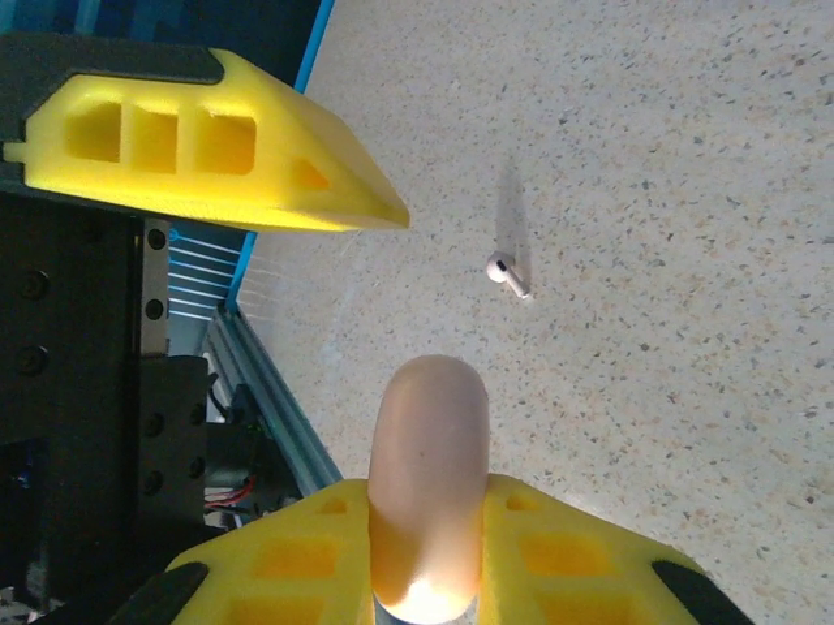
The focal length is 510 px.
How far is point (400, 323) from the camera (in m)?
0.367
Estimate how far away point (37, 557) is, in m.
0.115
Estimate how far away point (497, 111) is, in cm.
32.6
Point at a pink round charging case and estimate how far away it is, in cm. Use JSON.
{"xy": [430, 482], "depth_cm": 8.0}
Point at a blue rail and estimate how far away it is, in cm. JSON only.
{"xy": [267, 404], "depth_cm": 53.4}
